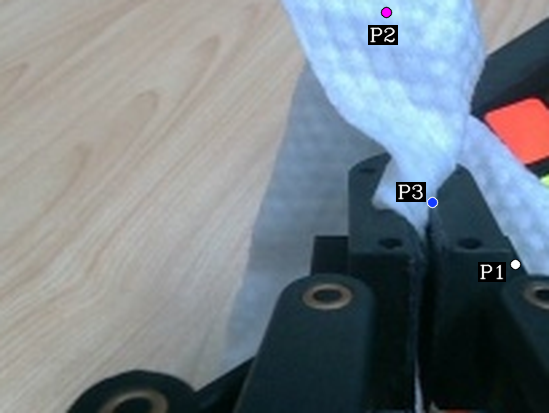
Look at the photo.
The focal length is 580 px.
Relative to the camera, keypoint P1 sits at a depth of 7.3cm.
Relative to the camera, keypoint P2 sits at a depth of 8.5cm.
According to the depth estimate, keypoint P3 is 8.6cm from the camera.
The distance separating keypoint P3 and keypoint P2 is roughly 3.0cm.
